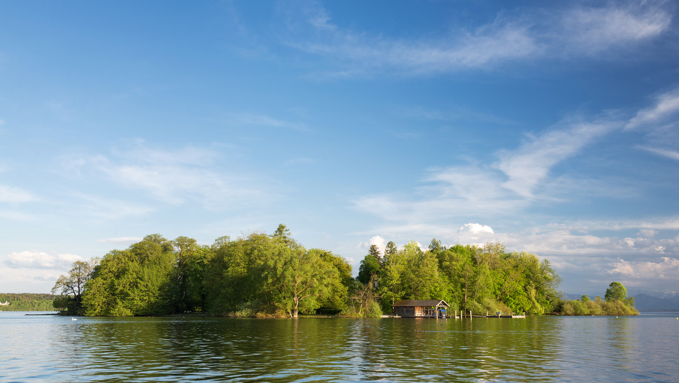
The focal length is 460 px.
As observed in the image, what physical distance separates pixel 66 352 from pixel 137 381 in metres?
16.4

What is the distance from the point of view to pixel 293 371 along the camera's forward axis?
23.2m

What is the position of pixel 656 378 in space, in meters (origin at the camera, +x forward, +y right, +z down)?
(22.36, 15.52, 9.13)

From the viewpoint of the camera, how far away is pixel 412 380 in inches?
819

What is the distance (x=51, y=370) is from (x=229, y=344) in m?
15.8

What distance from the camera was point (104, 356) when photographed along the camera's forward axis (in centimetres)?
2969

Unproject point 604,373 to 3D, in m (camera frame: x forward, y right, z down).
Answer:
(23.44, 13.60, 9.33)

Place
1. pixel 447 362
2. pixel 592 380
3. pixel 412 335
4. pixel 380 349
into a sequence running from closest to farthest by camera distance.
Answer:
pixel 592 380
pixel 447 362
pixel 380 349
pixel 412 335

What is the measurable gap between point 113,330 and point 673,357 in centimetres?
5678

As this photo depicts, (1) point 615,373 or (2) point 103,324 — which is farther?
(2) point 103,324

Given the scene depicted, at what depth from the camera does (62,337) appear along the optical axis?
4591 centimetres

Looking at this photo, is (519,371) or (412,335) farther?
(412,335)

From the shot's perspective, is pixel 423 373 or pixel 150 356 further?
pixel 150 356

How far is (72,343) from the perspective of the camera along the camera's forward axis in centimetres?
3888

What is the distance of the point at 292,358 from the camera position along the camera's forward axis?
93.4ft

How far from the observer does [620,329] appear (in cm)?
6794

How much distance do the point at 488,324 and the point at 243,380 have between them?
211 ft

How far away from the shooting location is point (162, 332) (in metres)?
51.1

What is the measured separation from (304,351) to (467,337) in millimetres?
22320

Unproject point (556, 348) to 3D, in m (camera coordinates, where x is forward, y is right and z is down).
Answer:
(36.41, 17.29, 12.51)

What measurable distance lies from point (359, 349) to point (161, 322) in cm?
5232

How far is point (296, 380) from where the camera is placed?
67.6ft

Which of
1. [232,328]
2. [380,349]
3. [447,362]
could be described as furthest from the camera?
[232,328]
